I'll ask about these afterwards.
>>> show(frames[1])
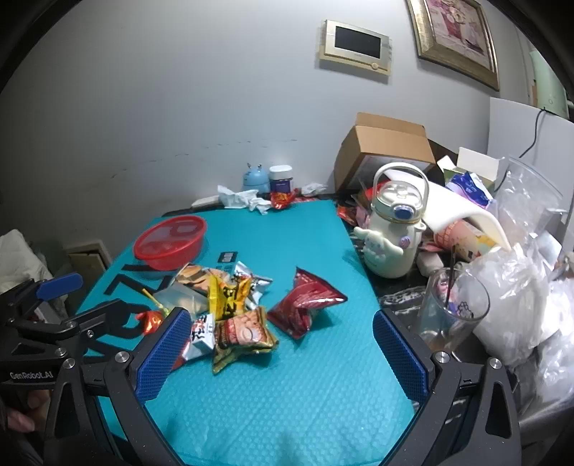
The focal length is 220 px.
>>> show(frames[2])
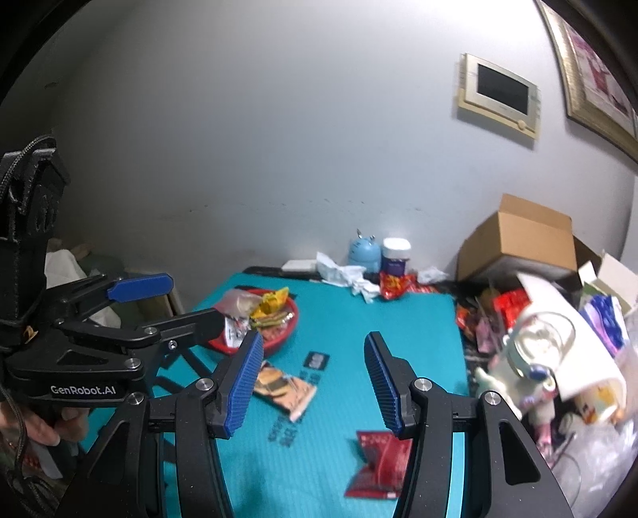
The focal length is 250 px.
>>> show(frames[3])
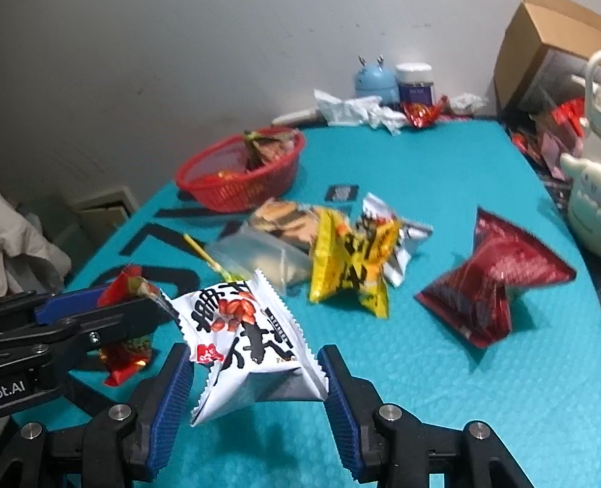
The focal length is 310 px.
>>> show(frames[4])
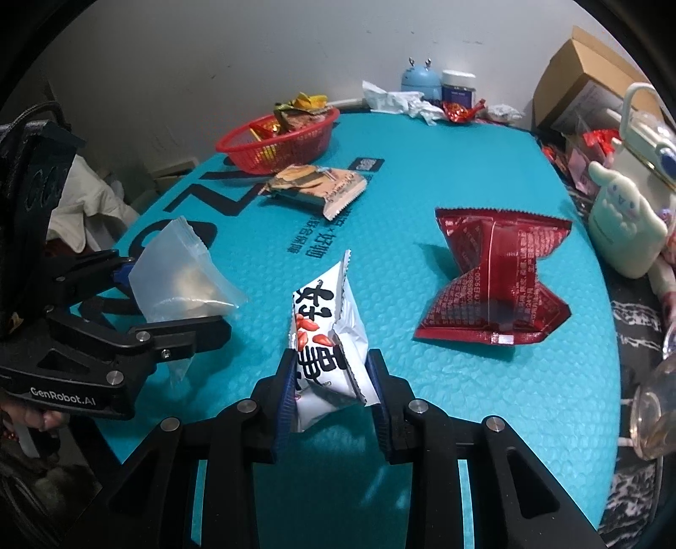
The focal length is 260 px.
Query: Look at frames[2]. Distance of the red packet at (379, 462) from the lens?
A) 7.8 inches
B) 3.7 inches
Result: A
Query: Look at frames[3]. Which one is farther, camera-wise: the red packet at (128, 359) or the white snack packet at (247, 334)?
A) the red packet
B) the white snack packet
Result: A
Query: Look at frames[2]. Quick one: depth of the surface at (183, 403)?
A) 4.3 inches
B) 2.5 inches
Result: B
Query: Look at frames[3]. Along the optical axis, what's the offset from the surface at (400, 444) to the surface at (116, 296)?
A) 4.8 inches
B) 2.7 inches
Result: B
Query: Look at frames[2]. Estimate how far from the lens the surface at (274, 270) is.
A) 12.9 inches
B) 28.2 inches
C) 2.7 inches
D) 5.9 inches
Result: B
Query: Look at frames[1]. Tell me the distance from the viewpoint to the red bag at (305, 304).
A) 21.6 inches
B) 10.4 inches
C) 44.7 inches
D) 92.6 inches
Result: B
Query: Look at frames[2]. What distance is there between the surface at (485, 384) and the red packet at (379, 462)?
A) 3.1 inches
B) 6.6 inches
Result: B
